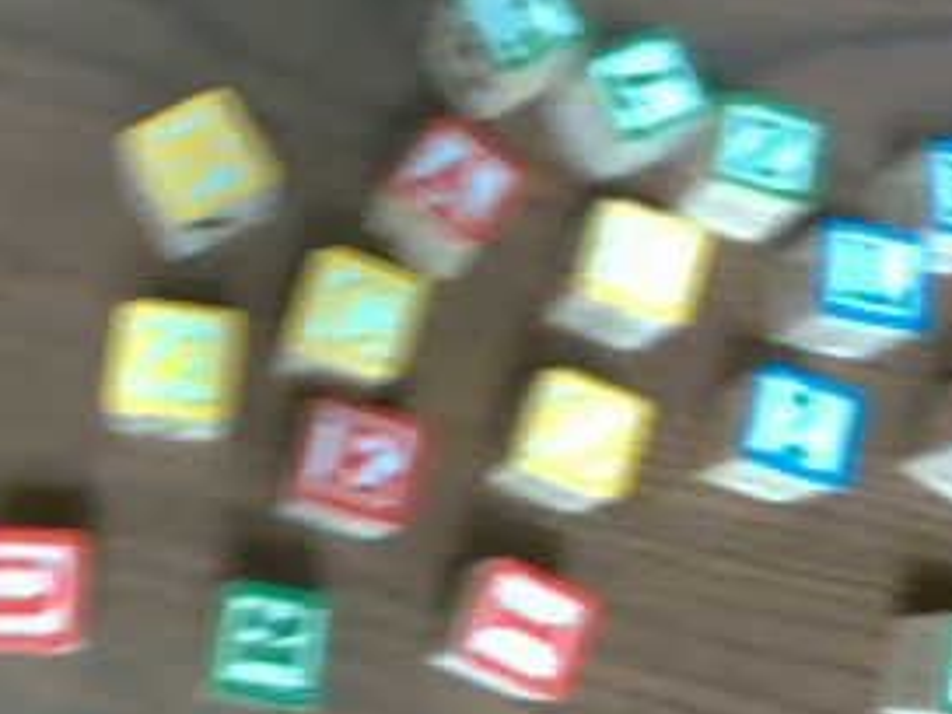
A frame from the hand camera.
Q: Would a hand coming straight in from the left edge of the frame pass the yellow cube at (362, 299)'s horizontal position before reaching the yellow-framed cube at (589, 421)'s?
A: Yes.
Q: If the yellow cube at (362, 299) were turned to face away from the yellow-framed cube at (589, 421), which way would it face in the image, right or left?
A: Left.
